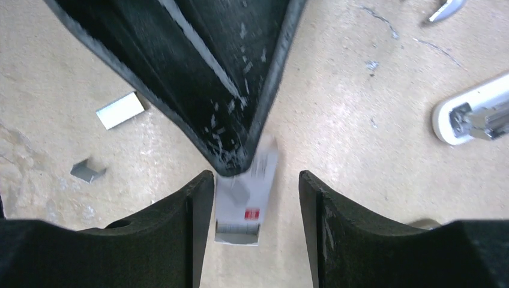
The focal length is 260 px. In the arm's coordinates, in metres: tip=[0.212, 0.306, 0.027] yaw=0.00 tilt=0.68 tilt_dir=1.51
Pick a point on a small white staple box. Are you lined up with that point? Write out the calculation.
Small white staple box: at (242, 190)
Spot straight below the gripper: (255, 164)
Gap right in the image: about -0.007 m
Gap up in the image: about -0.009 m
Image right, in the arm's axes = (cos(yaw), sin(yaw)) = (cos(0.00), sin(0.00)) = (1.000, 0.000)
Image up, in the arm's axes = (-sin(yaw), cos(yaw)) = (0.000, 1.000)
Move = gap right * image right + gap up * image up = -0.007 * (1.000, 0.000) + (-0.009) * (0.000, 1.000) = (-0.007, -0.009) m
New position = tip + move = (0.212, 0.306) + (-0.007, -0.009) = (0.205, 0.297) m
Distance to move = sqrt((-0.007)^2 + (-0.009)^2) = 0.011 m
Lined up (within 0.02 m)? 0.011 < 0.02, so yes
